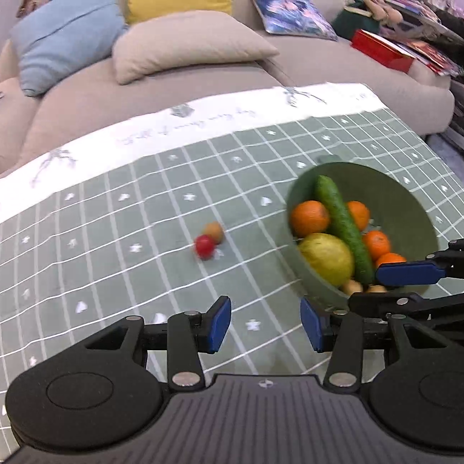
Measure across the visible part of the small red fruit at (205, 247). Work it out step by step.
Real span ≈ 2.9 cm
Edges: (205, 235), (205, 259)
Apparent span = 259 − 235 = 24 px
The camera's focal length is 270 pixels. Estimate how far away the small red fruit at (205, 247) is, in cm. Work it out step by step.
Depth = focal length × real span / apparent span = 270 × 2.9 / 24 = 32.6 cm
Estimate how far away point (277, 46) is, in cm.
75.1
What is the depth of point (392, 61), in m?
0.82
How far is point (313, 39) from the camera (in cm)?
84.9
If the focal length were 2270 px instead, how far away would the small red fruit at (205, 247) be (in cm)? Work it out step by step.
Depth = focal length × real span / apparent span = 2270 × 2.9 / 24 = 274.3 cm
